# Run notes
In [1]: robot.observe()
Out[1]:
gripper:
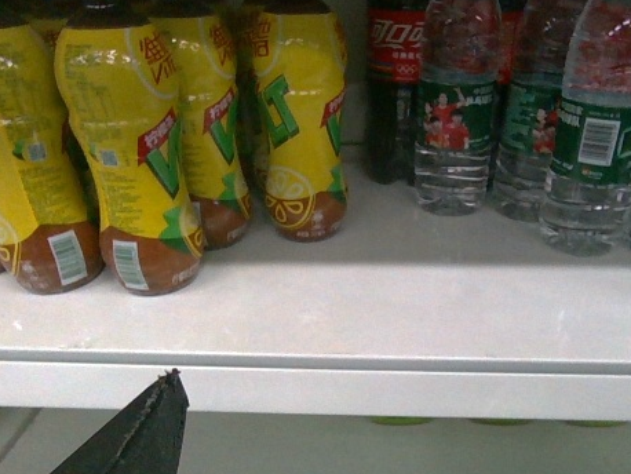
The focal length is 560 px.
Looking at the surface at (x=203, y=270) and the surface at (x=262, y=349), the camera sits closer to the surface at (x=262, y=349).
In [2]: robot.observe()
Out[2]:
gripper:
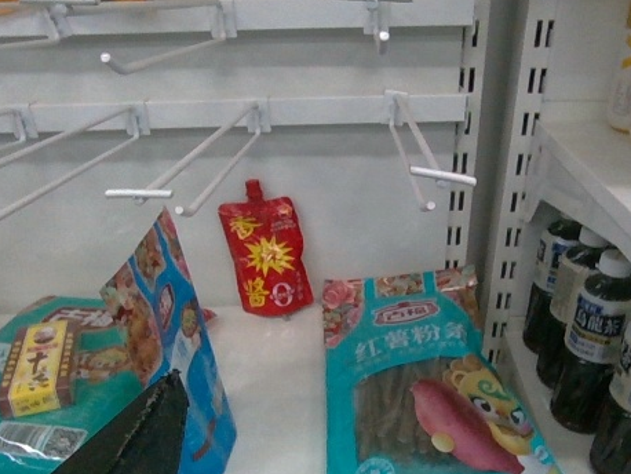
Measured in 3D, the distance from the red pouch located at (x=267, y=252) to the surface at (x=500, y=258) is 30.5 cm.
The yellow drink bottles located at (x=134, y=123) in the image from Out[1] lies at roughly 32.9 cm from the camera.
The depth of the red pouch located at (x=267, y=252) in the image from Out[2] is 69.7 cm.
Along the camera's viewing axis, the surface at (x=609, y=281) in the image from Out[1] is 37.9 cm out.
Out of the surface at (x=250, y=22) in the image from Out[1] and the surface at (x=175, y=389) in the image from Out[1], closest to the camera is the surface at (x=175, y=389) in the image from Out[1].
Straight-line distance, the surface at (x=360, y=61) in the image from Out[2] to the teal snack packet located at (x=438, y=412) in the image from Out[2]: 37.5 cm.
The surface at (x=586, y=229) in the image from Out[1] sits 40.1 cm from the camera.
